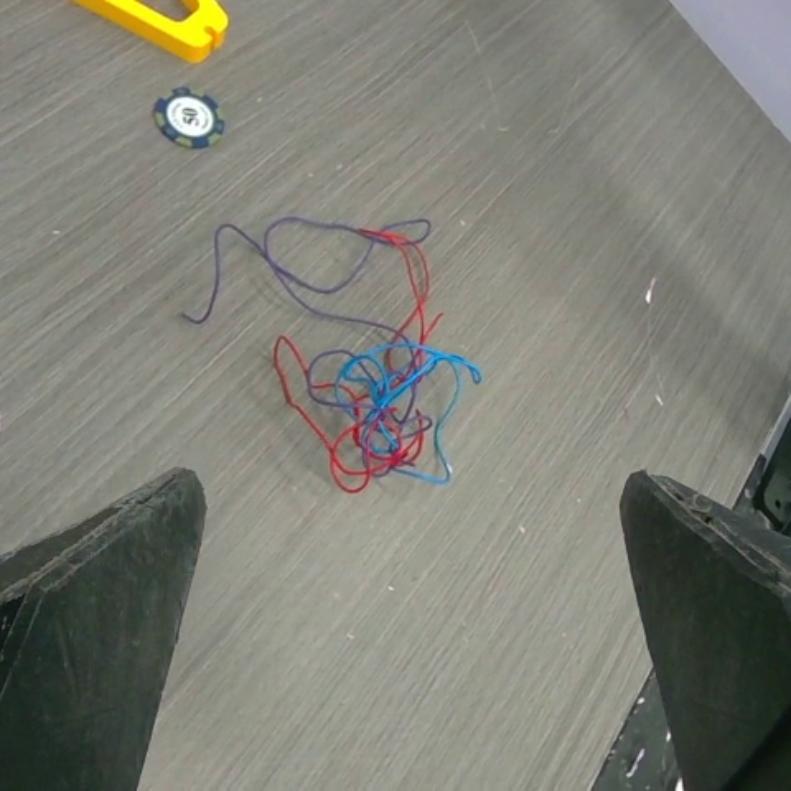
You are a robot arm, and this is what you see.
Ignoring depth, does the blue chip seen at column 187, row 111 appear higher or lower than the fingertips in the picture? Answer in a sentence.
In the picture, the blue chip seen at column 187, row 111 appears higher than the fingertips.

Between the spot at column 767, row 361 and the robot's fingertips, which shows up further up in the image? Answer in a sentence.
The spot at column 767, row 361 is further up in the image.

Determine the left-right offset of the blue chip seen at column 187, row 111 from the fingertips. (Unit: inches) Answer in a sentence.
The lateral move that lines the hand up with the blue chip seen at column 187, row 111 is 5.7 in to the left.

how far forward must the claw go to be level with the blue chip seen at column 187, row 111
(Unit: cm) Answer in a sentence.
Depth-wise, along the approach, the blue chip seen at column 187, row 111 lies in front of the fingers by 32.4 cm.

